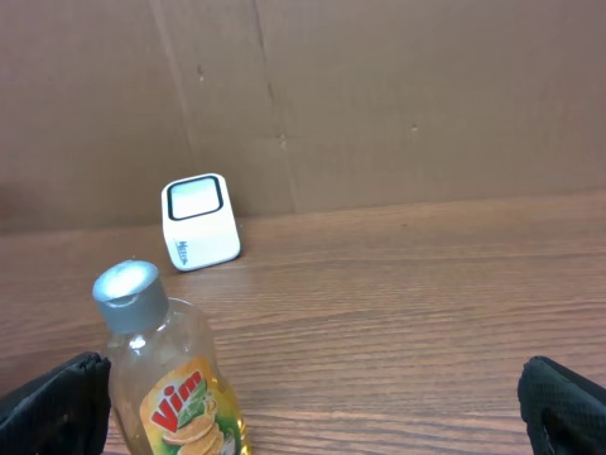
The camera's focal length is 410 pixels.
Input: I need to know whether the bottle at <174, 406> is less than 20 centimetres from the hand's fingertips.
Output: Yes.
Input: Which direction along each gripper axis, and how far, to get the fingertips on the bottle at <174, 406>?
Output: Left 7.9 centimetres, down 10.4 centimetres, forward 8.3 centimetres.
